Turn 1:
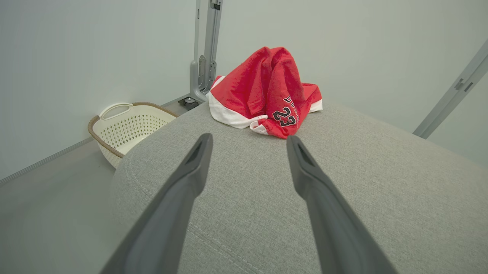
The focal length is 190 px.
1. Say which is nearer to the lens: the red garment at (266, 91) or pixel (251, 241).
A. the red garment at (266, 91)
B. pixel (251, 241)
B
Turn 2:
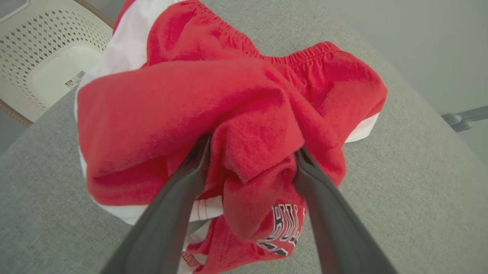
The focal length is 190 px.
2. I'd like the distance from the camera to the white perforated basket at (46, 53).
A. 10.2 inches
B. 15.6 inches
B
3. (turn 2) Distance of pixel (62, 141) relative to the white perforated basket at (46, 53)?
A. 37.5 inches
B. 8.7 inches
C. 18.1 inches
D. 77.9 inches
C
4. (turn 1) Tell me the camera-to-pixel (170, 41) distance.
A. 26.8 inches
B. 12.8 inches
A
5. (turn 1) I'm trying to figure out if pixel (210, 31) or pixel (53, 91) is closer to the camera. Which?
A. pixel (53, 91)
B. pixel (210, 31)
A
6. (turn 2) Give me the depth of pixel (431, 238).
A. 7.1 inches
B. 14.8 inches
A
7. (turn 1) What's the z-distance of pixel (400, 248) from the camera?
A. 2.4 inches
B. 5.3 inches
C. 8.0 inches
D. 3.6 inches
C
